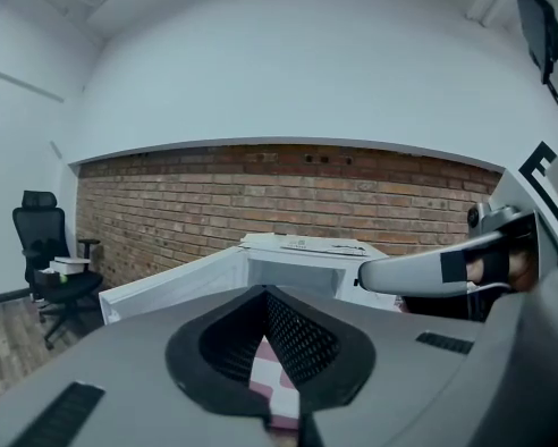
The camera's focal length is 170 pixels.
Prompt: In this picture, how far from the camera is point column 310, row 219? Roughly is fine.
Response: 823 millimeters, roughly.

Prompt: Of point column 345, row 109 and point column 199, row 194, which sits deeper in the scene?
Response: It would be point column 199, row 194.

Prompt: Depth of point column 209, row 100 from the viewer? Roughly is fine.
Response: About 696 millimeters from the camera.

Prompt: For this image, determine the depth of point column 134, row 92. Roughly is fine.
Response: It's roughly 765 millimeters from the lens.

Prompt: At what distance from the camera does point column 238, row 262 appear? Roughly is fine.
Response: Approximately 457 millimeters.

Prompt: Can you tell how far point column 204, row 167 is from the camera? Roughly is fine.
Response: Depth: 876 millimeters.

Prompt: Distance between point column 238, row 262 and point column 204, row 167 please
Roughly is fine.
Response: 671 millimeters

